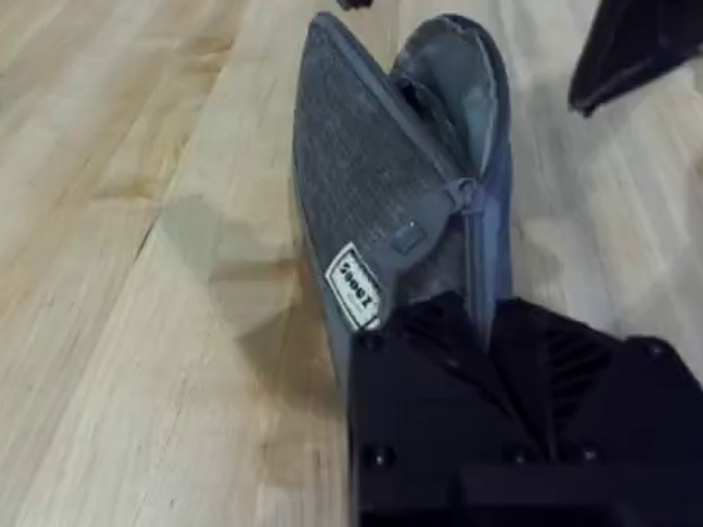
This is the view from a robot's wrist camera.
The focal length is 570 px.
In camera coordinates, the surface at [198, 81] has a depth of 43 cm.
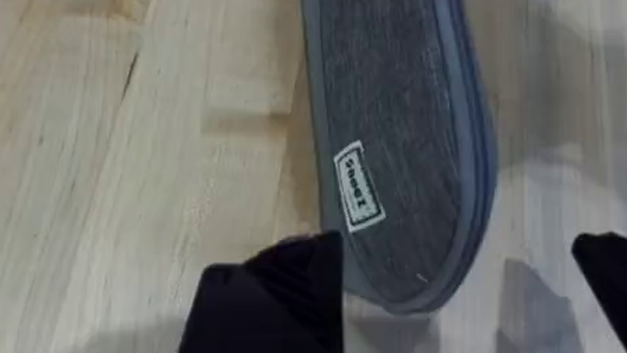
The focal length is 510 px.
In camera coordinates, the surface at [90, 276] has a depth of 25 cm.
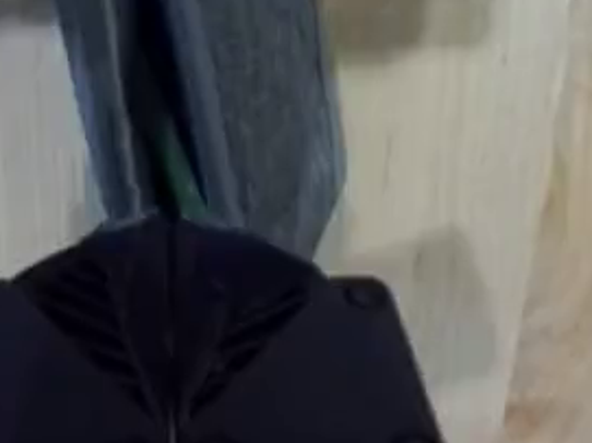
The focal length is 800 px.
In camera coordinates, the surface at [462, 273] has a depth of 33 cm.
